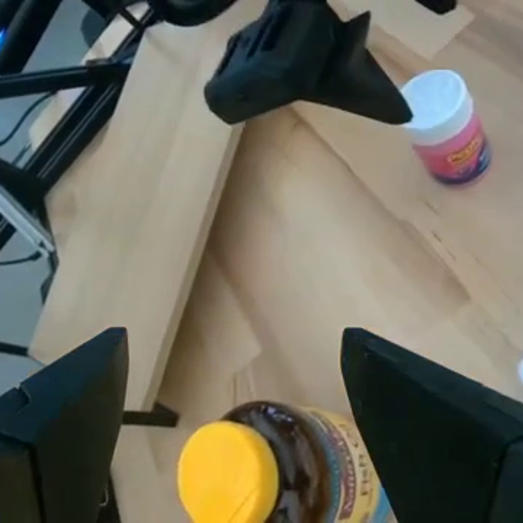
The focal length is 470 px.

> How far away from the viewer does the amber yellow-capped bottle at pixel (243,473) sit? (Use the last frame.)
roughly 198 mm
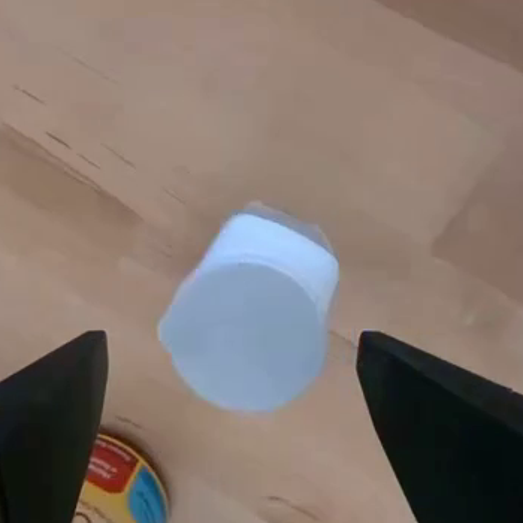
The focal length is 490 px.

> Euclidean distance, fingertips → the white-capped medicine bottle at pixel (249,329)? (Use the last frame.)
roughly 7 mm
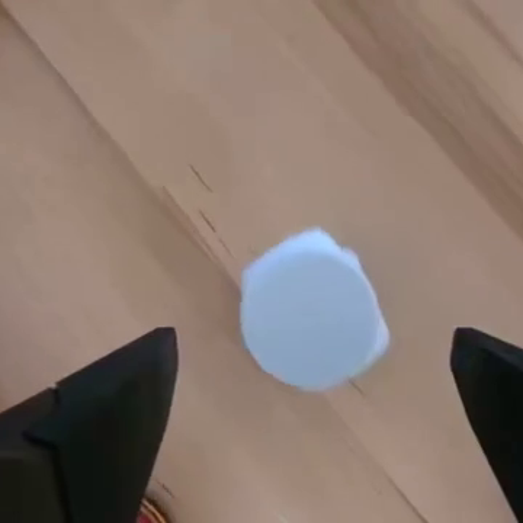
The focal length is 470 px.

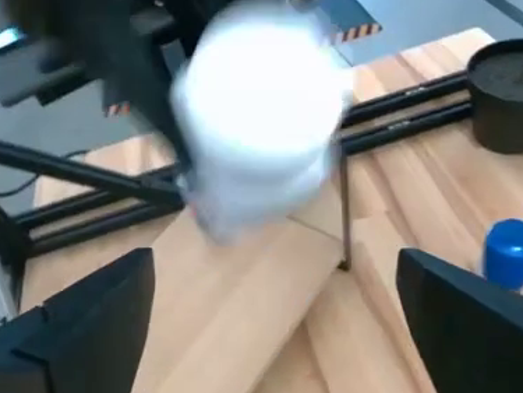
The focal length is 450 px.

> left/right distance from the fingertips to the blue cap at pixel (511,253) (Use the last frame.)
right 218 mm
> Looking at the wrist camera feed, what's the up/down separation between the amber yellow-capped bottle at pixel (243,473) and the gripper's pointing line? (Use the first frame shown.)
down 96 mm
